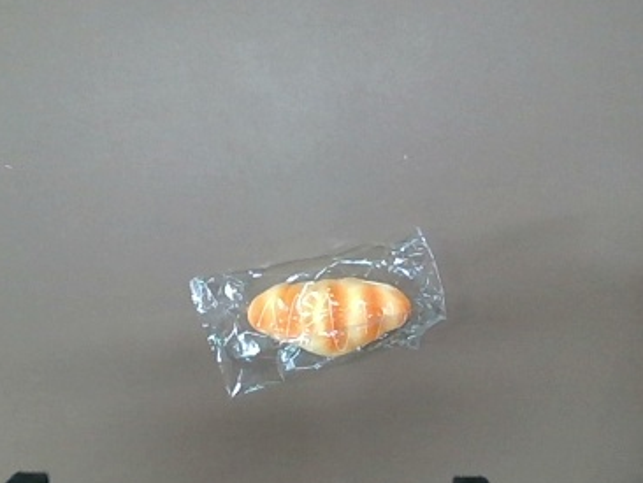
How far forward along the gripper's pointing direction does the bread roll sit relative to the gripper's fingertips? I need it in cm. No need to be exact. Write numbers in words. Thirty-eight centimetres
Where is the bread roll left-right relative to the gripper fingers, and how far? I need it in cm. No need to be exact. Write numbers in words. Right: four centimetres
